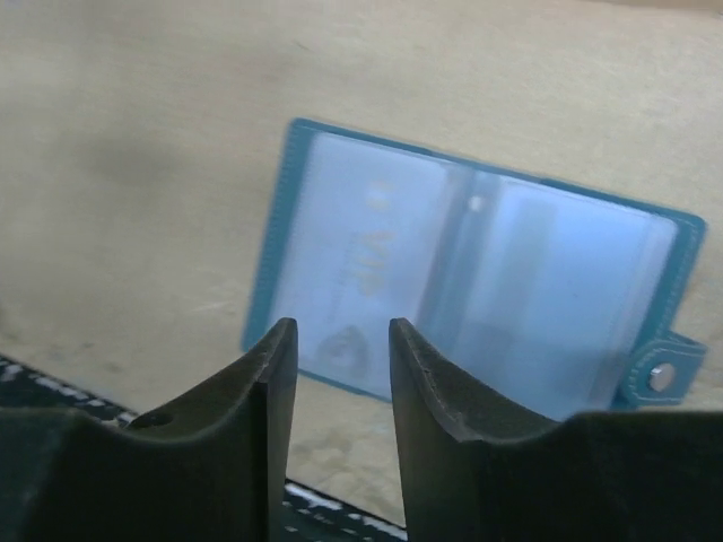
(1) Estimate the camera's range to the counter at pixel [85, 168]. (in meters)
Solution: 0.228 meters
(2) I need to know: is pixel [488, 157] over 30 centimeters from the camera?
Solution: No
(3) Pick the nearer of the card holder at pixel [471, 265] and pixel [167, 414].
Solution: Pixel [167, 414]
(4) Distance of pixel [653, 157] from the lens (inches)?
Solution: 7.0 inches
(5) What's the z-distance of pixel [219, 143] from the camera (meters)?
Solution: 0.212 meters
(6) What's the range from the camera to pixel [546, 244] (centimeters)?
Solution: 18.2 centimeters
